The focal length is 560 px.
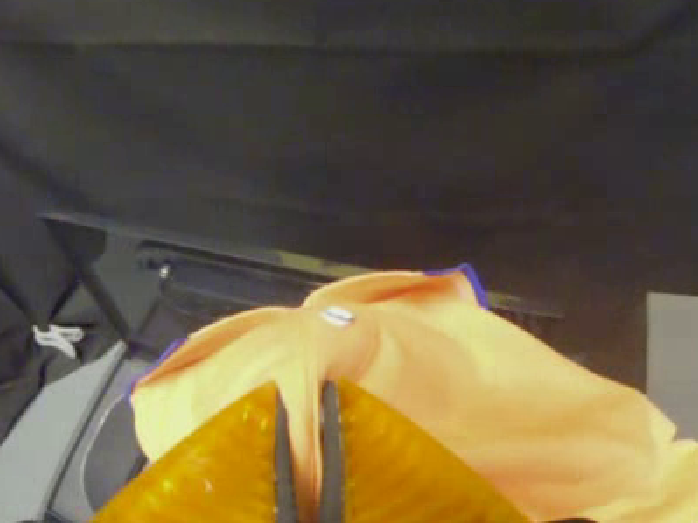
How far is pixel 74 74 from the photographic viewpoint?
24.33 inches

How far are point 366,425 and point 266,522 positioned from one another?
0.132 feet

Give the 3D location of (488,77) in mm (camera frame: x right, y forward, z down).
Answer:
(145, 531, -208)

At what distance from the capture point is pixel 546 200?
0.685 meters

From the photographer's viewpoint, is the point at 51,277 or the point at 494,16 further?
the point at 51,277

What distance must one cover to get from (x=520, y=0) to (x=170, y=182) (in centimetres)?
56.7

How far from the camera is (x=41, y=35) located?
1.854 ft

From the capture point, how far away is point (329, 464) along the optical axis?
106 mm

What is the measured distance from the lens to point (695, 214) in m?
0.657

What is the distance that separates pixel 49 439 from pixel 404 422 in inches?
55.56

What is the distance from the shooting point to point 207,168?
0.747 m

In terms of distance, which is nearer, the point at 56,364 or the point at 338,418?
the point at 338,418

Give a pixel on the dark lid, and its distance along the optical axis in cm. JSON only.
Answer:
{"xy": [160, 259], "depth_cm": 36.3}

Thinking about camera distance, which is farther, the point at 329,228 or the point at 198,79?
the point at 329,228

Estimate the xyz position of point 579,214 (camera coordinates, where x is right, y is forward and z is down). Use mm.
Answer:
(305, 700, -61)

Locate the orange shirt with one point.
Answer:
(483,385)

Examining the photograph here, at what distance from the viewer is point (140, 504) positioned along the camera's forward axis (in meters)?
0.088

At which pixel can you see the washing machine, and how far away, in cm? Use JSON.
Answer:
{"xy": [98, 438], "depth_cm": 49.3}

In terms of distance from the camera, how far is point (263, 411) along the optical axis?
0.418ft

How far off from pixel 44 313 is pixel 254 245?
66.8 centimetres
